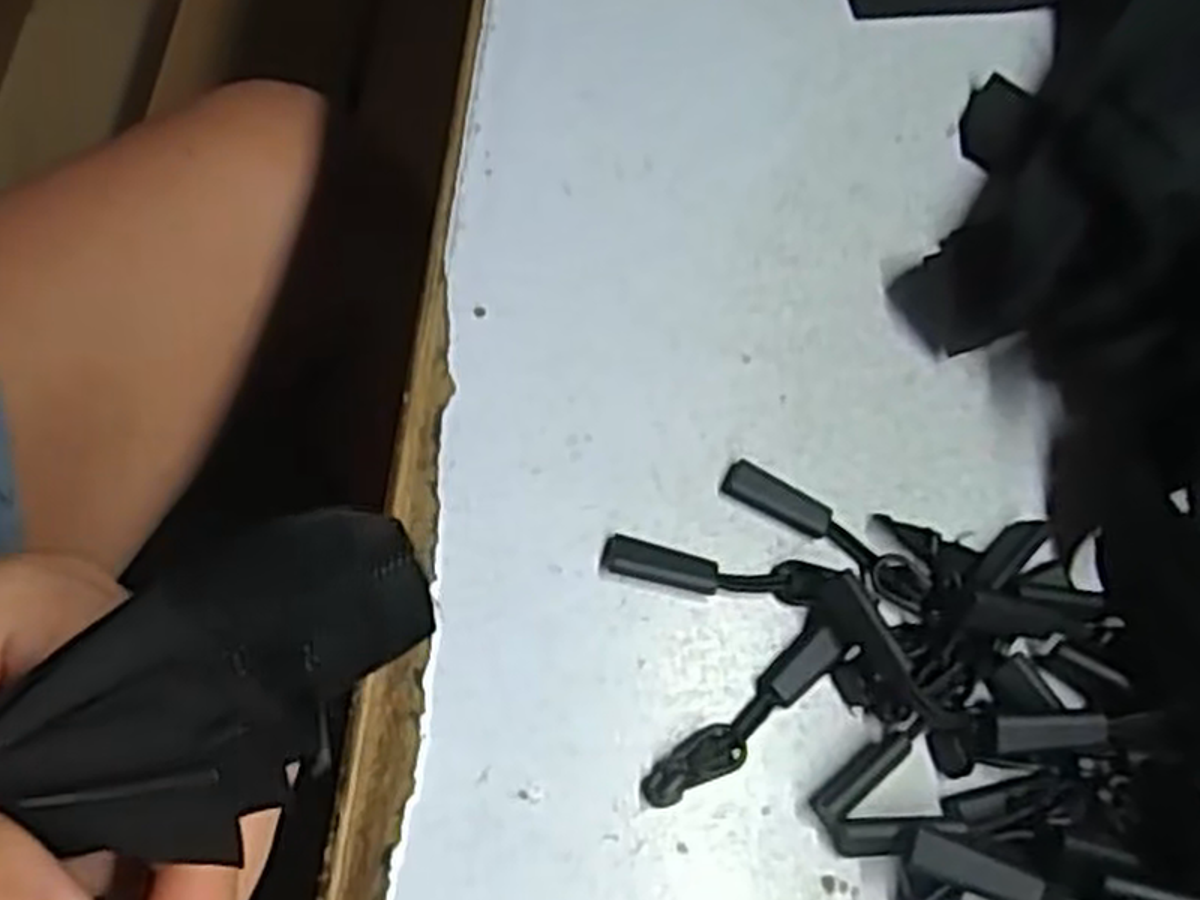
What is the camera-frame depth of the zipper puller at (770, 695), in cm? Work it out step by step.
Opposite edges: (651, 807), (837, 637)
Real size across the line of sight: about 5.3 cm
Size in pixels = sqrt((837 - 651)^2 + (807 - 637)^2) = 252 px
Focal length: about 1120 px
Depth = focal length * real size / size in pixels = 1120 * 5.3 / 252 = 23.6 cm
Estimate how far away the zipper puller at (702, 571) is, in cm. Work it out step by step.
Opposite edges: (600, 556), (819, 588)
Real size across the line of sight: about 4.9 cm
Size in pixels = sqrt((819 - 600)^2 + (588 - 556)^2) = 221 px
Depth = focal length * real size / size in pixels = 1120 * 4.9 / 221 = 24.8 cm
